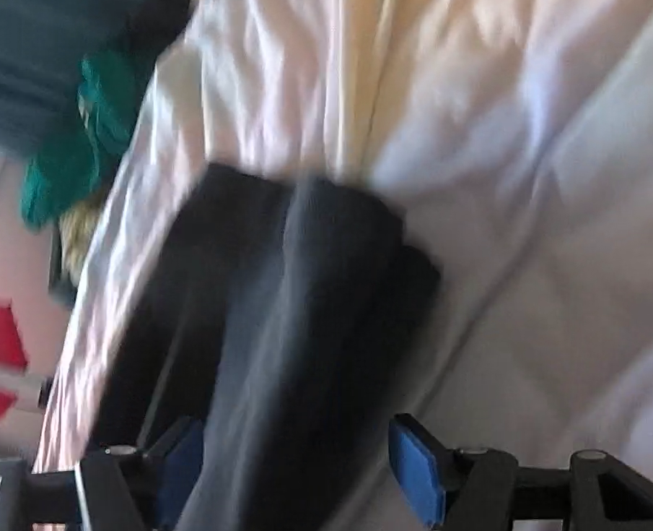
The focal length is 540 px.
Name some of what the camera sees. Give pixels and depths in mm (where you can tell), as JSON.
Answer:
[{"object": "green garment", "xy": [75, 157], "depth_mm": 1348}, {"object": "trousers", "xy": [276, 301]}, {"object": "bed", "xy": [608, 141], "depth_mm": 163}]

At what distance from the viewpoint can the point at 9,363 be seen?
1.224 m

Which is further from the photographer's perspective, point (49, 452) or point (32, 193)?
point (32, 193)

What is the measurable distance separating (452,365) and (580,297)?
53mm

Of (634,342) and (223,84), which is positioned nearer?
(634,342)

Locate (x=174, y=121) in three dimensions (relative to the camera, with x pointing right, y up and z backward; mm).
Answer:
(-145, 141, -493)

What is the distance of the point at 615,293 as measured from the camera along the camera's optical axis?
0.473ft

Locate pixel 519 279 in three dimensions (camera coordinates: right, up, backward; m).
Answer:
(0.067, -0.004, -0.179)

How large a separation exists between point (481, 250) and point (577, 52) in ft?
0.289

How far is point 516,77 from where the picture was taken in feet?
0.686

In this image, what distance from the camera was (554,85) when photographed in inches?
7.45

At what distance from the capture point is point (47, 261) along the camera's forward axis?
1.583 meters

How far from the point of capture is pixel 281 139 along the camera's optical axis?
0.354 m

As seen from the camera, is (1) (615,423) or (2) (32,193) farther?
(2) (32,193)

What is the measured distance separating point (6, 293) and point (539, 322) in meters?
1.793

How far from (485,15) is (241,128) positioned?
0.231m

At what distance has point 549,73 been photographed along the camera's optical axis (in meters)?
0.192

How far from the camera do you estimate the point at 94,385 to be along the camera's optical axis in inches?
19.63
